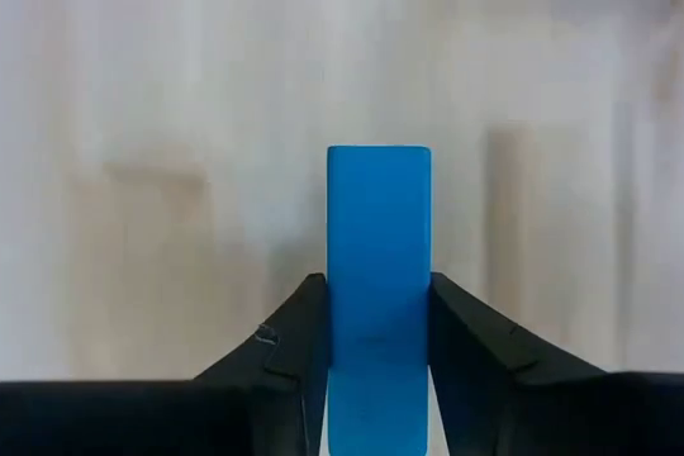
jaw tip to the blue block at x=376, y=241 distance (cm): 2.4
